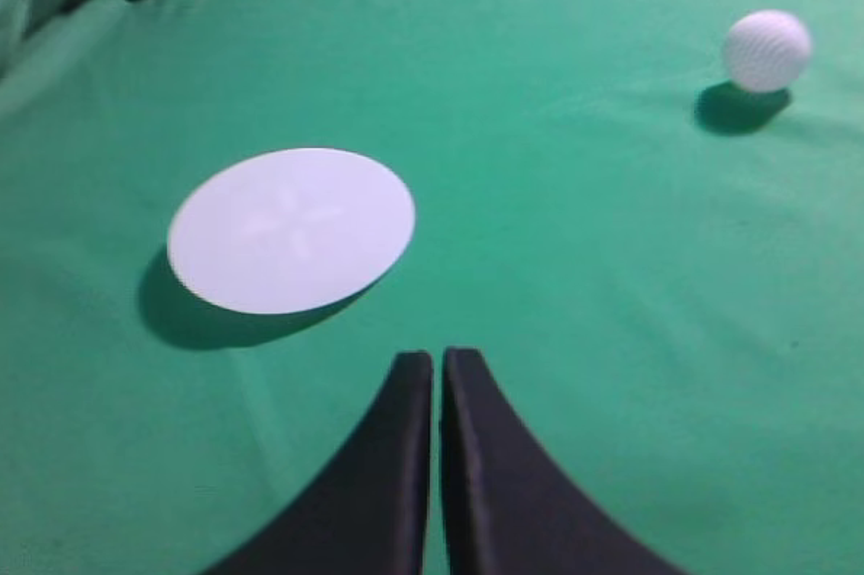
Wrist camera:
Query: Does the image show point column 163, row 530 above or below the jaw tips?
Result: below
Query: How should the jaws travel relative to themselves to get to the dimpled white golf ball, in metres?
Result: right 0.156 m, up 0.025 m, forward 0.245 m
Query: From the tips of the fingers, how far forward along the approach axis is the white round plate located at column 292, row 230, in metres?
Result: 0.218 m
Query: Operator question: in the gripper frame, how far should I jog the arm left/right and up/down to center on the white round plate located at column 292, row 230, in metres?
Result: left 0.069 m, down 0.057 m
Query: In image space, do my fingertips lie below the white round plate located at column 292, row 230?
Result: yes
